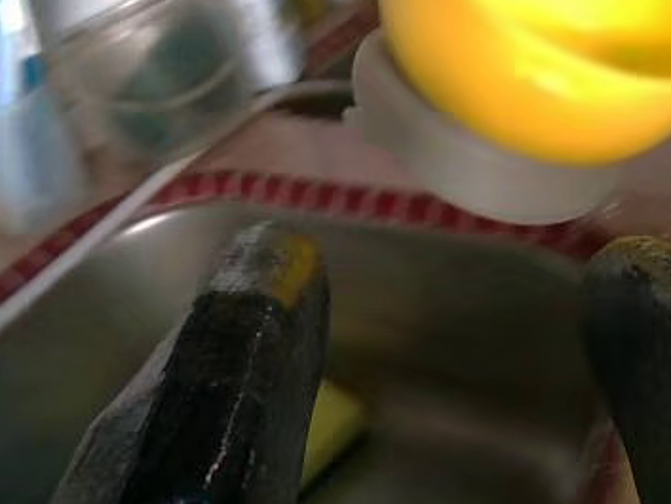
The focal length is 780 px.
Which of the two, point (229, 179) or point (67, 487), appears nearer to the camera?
point (67, 487)

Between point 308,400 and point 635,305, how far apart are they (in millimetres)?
40

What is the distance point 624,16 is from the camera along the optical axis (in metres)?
0.270

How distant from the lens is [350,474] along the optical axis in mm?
468

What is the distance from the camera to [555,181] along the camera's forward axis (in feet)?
0.743

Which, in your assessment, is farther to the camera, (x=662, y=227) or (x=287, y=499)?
(x=662, y=227)

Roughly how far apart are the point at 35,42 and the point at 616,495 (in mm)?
378

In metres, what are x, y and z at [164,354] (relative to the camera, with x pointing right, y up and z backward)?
(-0.016, -0.009, -0.074)

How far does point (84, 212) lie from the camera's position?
0.485 metres

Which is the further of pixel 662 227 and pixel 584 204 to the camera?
pixel 662 227

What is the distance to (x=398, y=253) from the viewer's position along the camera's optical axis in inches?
16.63

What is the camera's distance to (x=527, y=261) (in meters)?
0.374

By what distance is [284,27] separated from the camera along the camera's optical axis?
22.17 inches

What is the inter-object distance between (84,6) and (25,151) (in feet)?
0.471

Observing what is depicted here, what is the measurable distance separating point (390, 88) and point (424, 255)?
18.5 centimetres

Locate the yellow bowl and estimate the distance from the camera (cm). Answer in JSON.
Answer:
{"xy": [544, 4], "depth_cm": 27.5}

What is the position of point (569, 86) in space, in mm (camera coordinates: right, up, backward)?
(63, 44, -199)

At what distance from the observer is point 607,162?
218 millimetres
